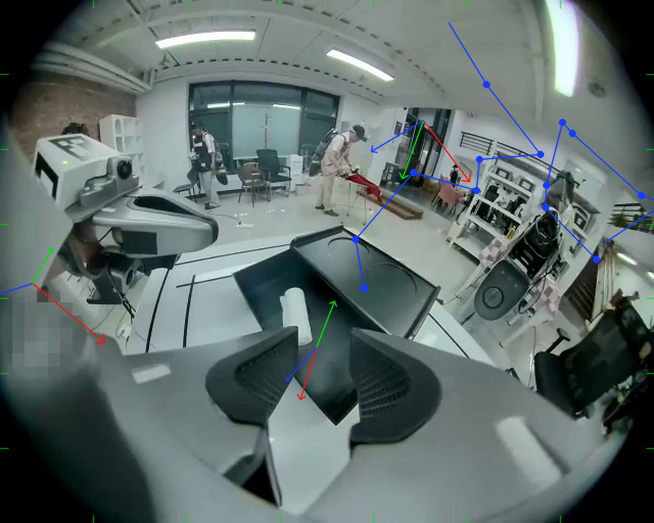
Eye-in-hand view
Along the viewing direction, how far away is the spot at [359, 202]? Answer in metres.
3.44
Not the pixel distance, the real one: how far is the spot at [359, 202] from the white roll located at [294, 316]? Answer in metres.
3.58
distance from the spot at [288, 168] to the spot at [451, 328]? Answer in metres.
3.48
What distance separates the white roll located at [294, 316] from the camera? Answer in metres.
0.22
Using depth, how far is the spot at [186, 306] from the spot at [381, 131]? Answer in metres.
5.15
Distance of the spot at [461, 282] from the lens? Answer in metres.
1.64
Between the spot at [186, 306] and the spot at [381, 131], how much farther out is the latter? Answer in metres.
3.25
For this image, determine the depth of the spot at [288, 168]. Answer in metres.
2.91
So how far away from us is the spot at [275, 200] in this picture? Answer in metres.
3.05
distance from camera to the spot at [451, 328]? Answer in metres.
0.25
